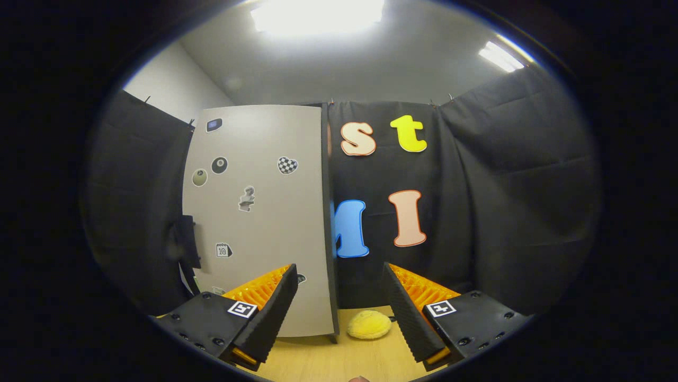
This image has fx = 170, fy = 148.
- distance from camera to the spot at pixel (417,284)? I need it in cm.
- 10.0 cm.
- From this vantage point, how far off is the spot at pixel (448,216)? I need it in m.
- 0.706 m.
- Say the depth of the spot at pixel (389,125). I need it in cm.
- 83.9 cm.
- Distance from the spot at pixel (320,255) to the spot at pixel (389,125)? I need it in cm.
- 80.7 cm.
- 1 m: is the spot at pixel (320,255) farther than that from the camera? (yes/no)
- No.
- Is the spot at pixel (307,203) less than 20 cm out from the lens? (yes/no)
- No.
